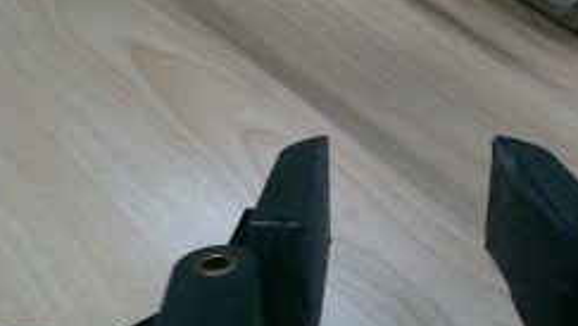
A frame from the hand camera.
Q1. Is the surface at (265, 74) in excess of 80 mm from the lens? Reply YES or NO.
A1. YES

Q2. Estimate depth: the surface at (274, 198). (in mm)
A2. 81

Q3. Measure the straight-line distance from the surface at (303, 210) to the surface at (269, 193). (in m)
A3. 0.008

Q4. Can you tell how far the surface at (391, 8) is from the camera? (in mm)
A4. 204

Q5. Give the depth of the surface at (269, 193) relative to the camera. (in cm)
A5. 8.2

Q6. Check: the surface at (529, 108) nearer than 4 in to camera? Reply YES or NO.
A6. NO

